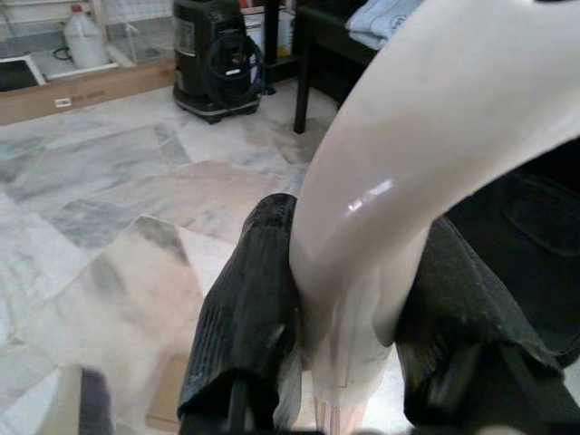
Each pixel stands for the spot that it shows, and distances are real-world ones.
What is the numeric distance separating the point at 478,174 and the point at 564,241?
98.9 cm

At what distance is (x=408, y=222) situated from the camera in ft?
0.257

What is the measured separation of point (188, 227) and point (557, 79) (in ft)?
3.520

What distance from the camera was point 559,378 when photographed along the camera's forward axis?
7.6 centimetres

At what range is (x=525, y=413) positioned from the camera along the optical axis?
2.76 inches

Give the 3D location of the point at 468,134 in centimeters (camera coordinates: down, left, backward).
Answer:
(-1.5, -3.4, -7.0)

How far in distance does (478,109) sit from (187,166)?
4.211ft

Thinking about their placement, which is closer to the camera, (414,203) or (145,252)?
(414,203)

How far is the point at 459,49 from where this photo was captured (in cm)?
6.4

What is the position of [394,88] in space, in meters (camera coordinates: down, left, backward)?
(-0.026, -0.021, -0.076)

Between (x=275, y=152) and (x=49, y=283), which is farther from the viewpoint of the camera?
(x=275, y=152)

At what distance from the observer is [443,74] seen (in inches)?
2.63

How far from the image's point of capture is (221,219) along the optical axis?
43.68 inches

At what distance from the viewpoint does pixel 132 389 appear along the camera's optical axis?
75.5cm

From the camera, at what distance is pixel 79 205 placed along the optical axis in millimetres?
1102

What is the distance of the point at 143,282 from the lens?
92.8 cm

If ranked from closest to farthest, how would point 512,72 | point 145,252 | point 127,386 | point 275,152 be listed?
point 512,72
point 127,386
point 145,252
point 275,152

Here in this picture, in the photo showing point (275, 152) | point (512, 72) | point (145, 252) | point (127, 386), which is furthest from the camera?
point (275, 152)

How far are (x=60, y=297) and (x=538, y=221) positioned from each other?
1.177 m

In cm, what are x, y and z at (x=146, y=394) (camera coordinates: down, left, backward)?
(37.5, 29.9, -75.1)

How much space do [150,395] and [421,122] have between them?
0.846 m

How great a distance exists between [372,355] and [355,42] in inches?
45.74

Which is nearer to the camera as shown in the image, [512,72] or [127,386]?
[512,72]
